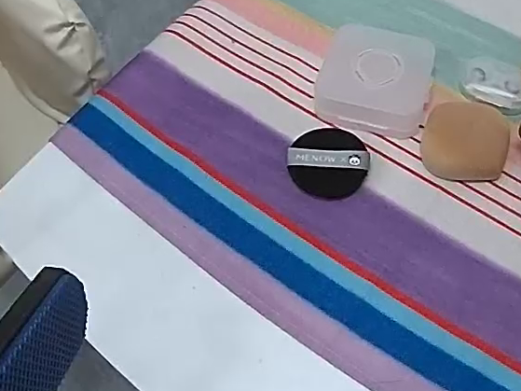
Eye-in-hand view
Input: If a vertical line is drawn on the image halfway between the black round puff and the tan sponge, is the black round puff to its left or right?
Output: left
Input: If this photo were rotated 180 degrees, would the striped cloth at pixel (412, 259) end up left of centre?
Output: yes
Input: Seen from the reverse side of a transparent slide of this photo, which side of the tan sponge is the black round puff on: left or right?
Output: right
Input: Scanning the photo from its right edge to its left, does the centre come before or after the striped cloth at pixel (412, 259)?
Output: after
